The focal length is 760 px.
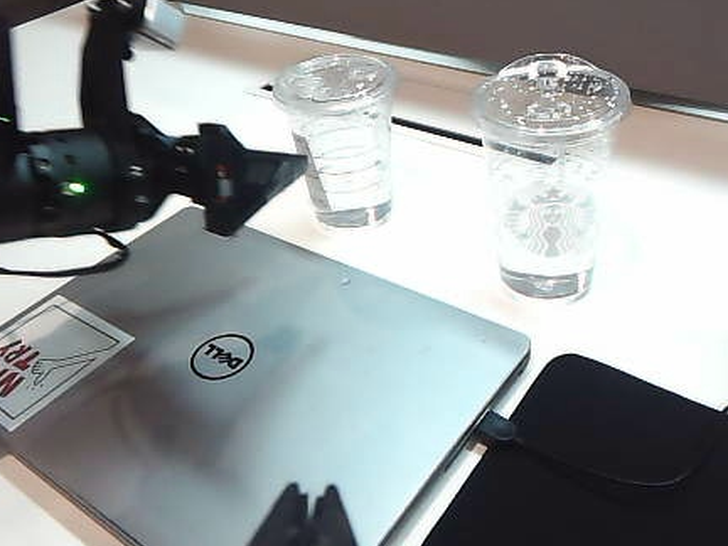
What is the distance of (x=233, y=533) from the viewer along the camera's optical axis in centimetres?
39.5

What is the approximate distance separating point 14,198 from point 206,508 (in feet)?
0.603

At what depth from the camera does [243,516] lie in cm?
40.2

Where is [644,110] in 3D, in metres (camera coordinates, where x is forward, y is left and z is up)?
(0.734, -0.274, 0.159)

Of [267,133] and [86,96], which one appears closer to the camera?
[86,96]

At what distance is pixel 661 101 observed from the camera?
0.728 meters

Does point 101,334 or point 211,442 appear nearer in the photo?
point 211,442

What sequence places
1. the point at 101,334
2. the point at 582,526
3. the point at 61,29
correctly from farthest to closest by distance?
the point at 61,29, the point at 101,334, the point at 582,526

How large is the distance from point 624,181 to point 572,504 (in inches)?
12.97

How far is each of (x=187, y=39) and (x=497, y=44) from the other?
454 millimetres

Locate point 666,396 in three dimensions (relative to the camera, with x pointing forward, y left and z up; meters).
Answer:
(0.448, -0.176, -0.072)

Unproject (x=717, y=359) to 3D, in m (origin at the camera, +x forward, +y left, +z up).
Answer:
(0.472, -0.217, -0.053)

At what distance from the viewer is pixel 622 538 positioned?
0.381 meters

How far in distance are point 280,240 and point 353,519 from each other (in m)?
0.255

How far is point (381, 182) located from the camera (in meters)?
0.608

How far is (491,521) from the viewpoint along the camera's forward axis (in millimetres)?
396

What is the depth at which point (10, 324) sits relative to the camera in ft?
1.800

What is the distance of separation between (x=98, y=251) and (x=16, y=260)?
7.3 cm

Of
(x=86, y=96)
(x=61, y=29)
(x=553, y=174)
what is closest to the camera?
(x=86, y=96)

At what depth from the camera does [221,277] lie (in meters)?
0.562

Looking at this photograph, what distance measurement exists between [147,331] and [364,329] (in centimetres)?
14.9

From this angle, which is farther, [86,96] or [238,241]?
[238,241]

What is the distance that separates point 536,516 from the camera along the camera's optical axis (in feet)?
1.297
